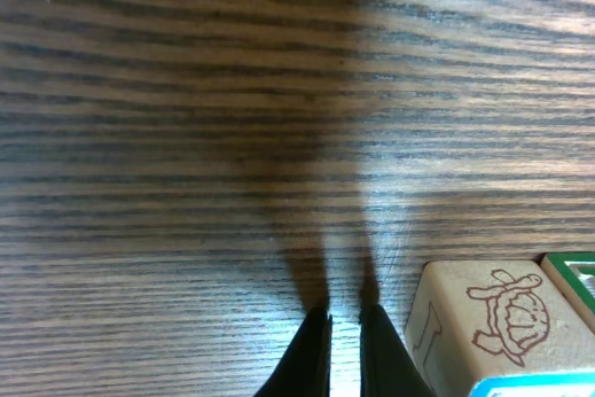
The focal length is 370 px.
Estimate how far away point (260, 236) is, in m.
0.080
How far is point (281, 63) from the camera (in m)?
0.062
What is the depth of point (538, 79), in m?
0.068
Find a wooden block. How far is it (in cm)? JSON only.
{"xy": [501, 341], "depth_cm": 7.1}
